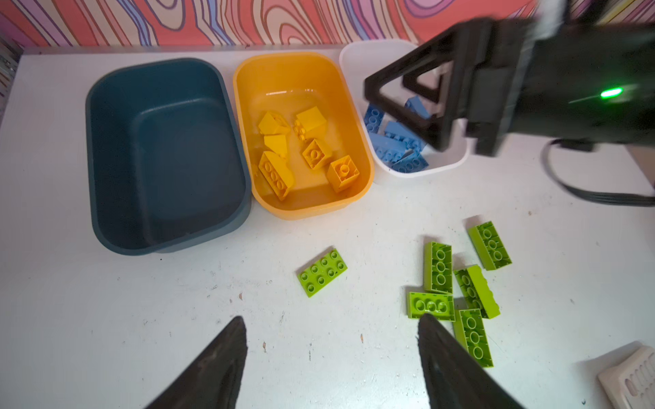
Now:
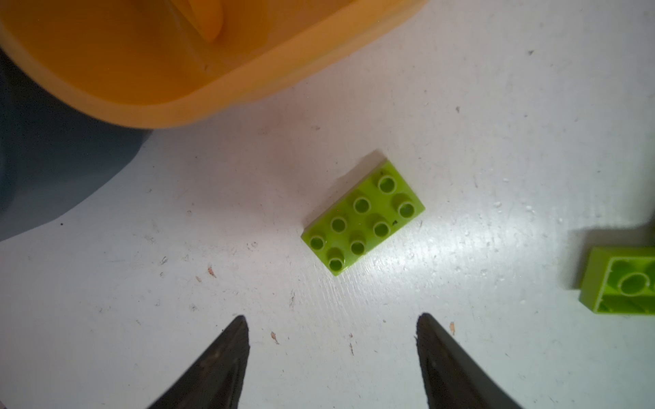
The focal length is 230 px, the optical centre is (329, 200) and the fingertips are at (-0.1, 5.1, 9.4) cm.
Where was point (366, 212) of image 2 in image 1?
[326, 265]
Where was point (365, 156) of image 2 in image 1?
[327, 247]
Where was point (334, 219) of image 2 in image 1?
[313, 267]
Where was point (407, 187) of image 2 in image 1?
[341, 258]
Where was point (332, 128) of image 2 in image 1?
[315, 235]
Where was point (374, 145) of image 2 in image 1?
[331, 243]
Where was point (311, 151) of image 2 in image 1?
[306, 241]
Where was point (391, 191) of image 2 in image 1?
[335, 258]
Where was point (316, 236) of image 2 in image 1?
[304, 274]
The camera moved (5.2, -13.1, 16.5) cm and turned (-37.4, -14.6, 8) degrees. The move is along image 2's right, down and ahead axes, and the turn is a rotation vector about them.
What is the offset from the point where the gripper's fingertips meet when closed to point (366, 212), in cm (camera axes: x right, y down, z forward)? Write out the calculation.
In image 1: (326, 265)
Lens distortion: small
With the camera's turn undone = (326, 265) rotated by (37.4, 14.6, -8) degrees = (387, 103)
Disparity in y = 103 - 212 = -109 px
Pixels from centre = 103 - 200 = -97 px
Depth = (focal length * move down - pixels from centre * move ahead) / disparity = (230 * (-13.1) - (-97) * 16.5) / (-109) = (-3013 - (-1600.5)) / (-109) = -1412.5 / (-109) = 13.0 cm
Right of the camera = (x - centre x) * depth / focal length = (366 - 329) * 13.0 / 230 = 2.1 cm
Down from the camera = (y - centre y) * depth / focal length = (212 - 200) * 13.0 / 230 = 0.7 cm
From the fingertips = (right, down, depth) - fingertips = (2.1, 0.7, 13.0) - (-0.1, 5.1, 9.4) = (2.2, -4.4, 3.6) cm
Is that point where the fingertips would close? no
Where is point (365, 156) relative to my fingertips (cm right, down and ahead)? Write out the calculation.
In image 1: (327, 247)
Lens distortion: small, but non-square pixels can throw off triangulation
Estimated depth ~ 12.6 cm
Right of the camera ~ 2.0 cm
Down from the camera ~ -2.2 cm
From the fingertips = (right, down, depth) - fingertips = (2.0, -2.2, 12.6) - (-0.1, 5.1, 9.4) = (2.1, -7.3, 3.2) cm
Is that point where the fingertips would close? no
